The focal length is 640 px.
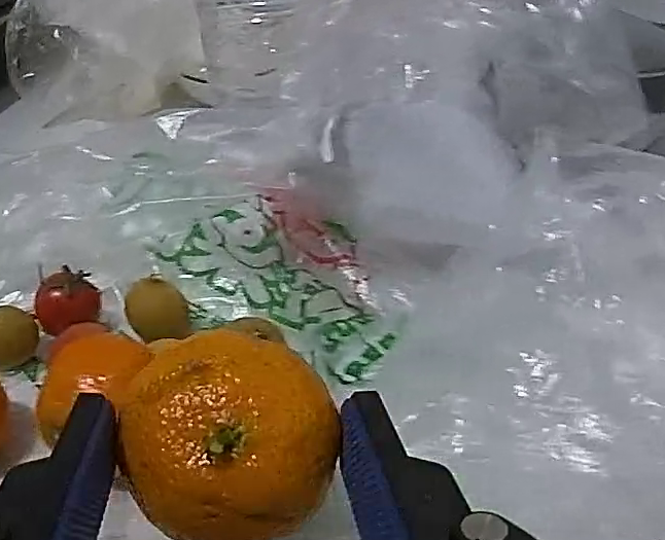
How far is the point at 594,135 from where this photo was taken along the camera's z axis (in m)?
0.235

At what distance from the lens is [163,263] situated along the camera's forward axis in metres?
0.261

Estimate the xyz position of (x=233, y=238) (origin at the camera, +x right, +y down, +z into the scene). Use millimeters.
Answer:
(-41, -13, 260)

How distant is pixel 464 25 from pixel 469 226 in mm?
76

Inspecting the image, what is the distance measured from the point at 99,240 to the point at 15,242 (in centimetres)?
3.6

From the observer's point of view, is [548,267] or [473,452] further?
[548,267]

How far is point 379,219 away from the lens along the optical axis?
0.786ft

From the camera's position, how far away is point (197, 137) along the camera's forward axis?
247mm

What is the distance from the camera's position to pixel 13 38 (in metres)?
0.398

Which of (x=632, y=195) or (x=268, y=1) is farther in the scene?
(x=268, y=1)

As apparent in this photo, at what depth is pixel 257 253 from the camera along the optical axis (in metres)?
0.254

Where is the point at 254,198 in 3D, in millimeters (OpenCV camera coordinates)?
(-30, -28, 246)

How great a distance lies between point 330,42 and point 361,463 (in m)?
0.194

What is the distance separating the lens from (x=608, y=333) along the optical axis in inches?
6.98

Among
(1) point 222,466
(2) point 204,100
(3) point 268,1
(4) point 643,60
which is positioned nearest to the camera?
(1) point 222,466

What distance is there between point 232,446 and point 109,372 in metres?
0.081

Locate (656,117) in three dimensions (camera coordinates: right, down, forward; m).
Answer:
(0.184, -0.081, 0.314)

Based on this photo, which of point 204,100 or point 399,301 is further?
point 204,100

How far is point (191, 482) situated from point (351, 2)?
0.684ft

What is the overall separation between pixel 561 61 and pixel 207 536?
20.0 cm

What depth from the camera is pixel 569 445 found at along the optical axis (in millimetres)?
142

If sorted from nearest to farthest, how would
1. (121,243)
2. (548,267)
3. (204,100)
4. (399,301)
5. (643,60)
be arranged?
(548,267) < (399,301) < (121,243) < (643,60) < (204,100)

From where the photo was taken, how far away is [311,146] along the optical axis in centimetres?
21.7
